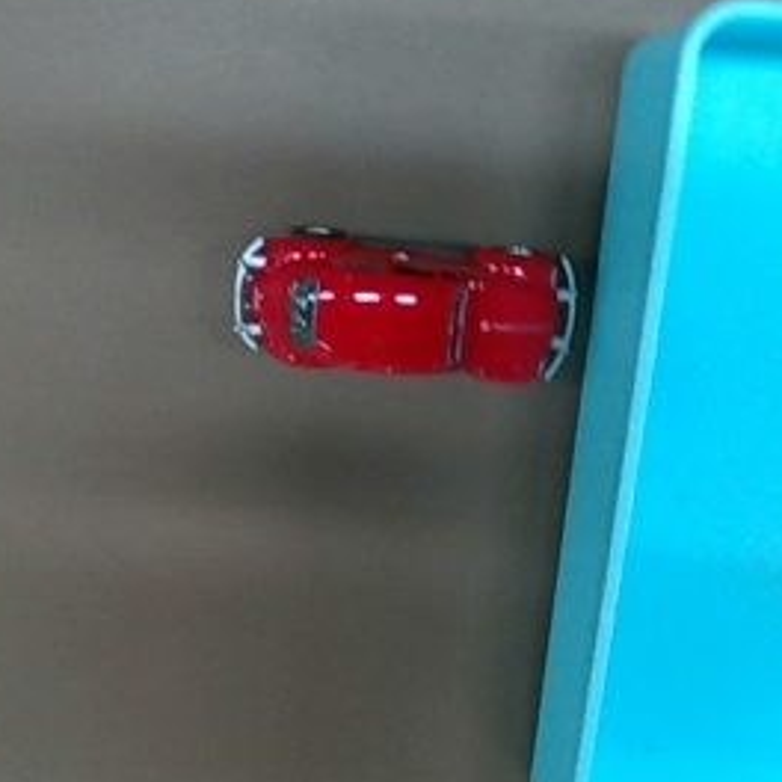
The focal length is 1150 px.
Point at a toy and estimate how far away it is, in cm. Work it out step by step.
Pixel: (407, 306)
Edges: (234, 292), (576, 319)
Span in pixels = sqrt((576 - 234)^2 + (319 - 292)^2) = 343 px
Actual span: about 11.8 cm
Depth = focal length * actual span / span in pixels = 1150 * 11.8 / 343 = 39.6 cm
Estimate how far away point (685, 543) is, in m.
0.44
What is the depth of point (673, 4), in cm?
37.2
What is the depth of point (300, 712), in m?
0.47
